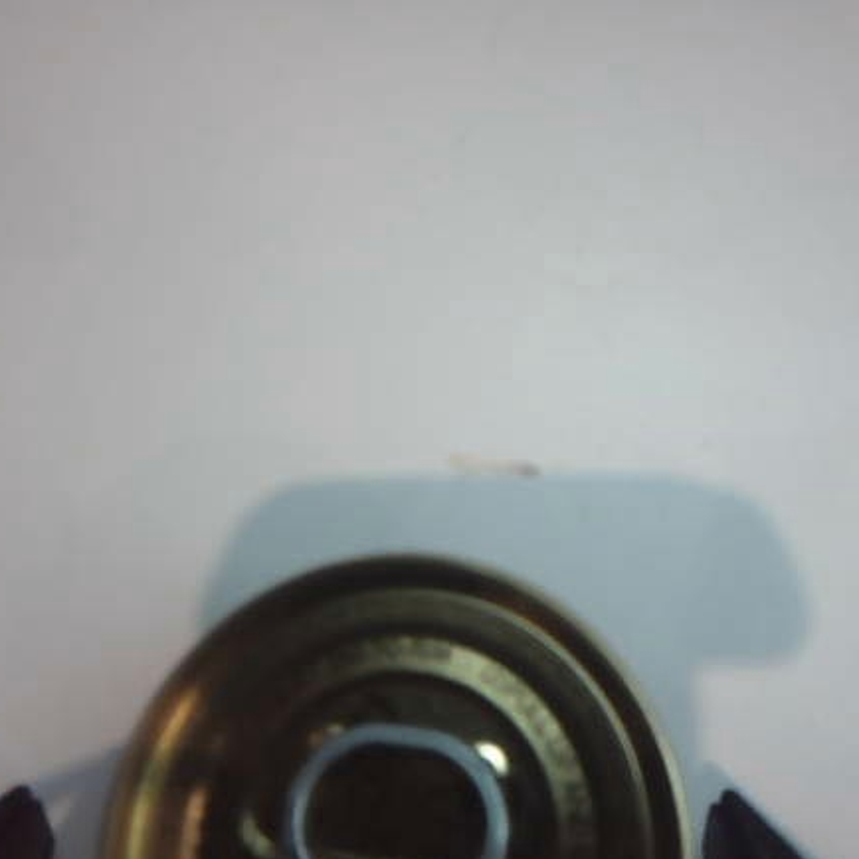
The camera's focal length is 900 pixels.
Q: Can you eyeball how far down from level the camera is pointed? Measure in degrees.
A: 65°
